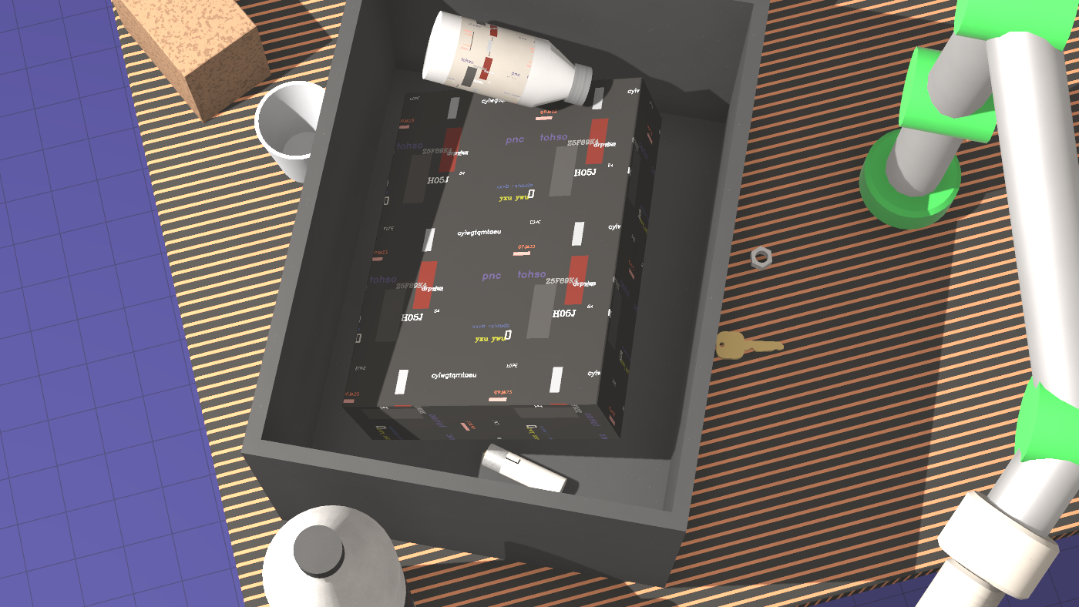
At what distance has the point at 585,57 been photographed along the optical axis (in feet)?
5.01

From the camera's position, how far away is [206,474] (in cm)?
237.1

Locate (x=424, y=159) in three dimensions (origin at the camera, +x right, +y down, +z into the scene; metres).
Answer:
(-0.089, -0.111, 1.495)

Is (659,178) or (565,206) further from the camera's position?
(659,178)

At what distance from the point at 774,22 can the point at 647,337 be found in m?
0.30

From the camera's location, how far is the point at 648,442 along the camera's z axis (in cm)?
151.6

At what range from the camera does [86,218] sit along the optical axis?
2474 mm

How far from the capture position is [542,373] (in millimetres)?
1369

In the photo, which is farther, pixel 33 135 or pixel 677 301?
pixel 33 135

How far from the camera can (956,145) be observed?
1458mm

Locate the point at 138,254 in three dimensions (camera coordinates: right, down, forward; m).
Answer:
(-0.509, -0.062, 2.459)

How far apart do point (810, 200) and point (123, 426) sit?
111.6 centimetres

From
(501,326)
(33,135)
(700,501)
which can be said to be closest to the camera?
(501,326)

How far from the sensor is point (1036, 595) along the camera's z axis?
7.641 ft

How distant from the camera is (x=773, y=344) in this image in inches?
60.69

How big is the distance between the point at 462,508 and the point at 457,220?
0.24m

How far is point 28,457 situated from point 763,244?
1166 mm
